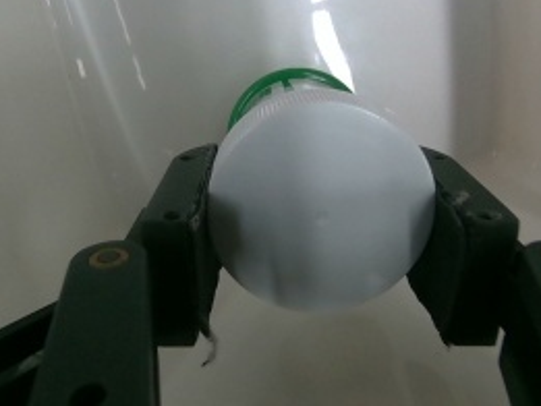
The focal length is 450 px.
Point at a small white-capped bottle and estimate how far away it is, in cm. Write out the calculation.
Position in the image: (322, 210)
Endpoints: (247, 286), (378, 111)
Span in pixels = sqrt((378 - 247)^2 + (286 - 111)^2) = 219 px
Real span ≈ 4.1 cm
Depth = focal length * real span / span in pixels = 450 * 4.1 / 219 = 8.4 cm
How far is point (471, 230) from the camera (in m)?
0.072
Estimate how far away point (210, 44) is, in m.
0.151
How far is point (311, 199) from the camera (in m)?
0.082
